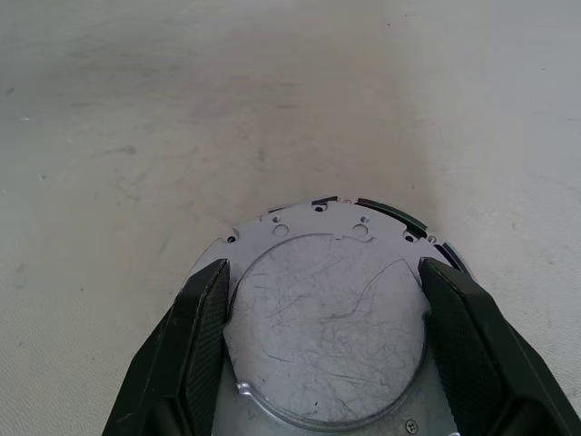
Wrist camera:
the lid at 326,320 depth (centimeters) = 9.3
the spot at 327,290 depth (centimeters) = 9.9
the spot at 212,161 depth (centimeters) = 18.1
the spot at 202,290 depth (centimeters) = 8.4
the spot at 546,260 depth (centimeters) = 13.8
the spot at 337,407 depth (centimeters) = 8.1
